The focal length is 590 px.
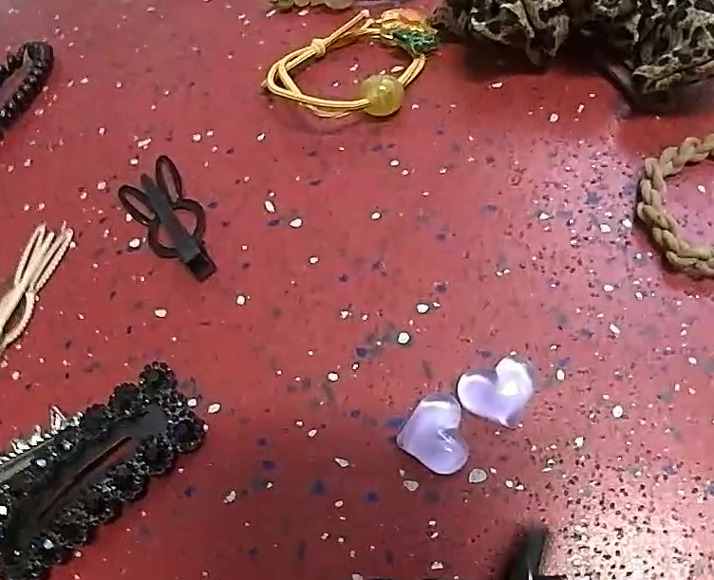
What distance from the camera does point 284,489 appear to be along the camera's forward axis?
0.132 meters

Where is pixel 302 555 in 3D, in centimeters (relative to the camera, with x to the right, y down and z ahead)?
(-1.4, 6.0, 12.5)

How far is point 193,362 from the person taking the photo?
152 millimetres

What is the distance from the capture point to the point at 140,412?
5.69 inches

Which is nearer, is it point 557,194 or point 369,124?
point 557,194

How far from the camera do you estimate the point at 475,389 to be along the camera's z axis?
5.25 inches

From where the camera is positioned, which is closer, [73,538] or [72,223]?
[73,538]

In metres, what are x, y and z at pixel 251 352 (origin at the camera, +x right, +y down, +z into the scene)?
(-0.027, 0.015, 0.150)

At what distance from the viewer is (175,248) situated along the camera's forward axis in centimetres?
17.0

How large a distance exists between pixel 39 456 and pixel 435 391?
11.1cm

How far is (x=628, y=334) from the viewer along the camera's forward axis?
0.438 ft

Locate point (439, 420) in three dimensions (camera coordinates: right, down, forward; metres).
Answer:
(0.019, 0.030, 0.130)

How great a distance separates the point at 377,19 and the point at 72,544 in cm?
18.7

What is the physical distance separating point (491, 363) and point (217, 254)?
0.272 feet

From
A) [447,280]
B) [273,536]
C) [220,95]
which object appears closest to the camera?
[273,536]

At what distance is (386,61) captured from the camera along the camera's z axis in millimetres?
191

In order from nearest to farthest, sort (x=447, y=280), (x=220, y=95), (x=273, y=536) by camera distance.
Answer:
(x=273, y=536)
(x=447, y=280)
(x=220, y=95)

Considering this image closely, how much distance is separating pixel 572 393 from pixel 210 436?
9.0cm

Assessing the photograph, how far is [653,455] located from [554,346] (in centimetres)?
3.6

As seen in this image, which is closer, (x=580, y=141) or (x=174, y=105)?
(x=580, y=141)

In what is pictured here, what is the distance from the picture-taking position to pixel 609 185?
0.154 meters

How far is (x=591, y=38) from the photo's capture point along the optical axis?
0.165 metres

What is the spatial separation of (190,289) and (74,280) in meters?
0.046
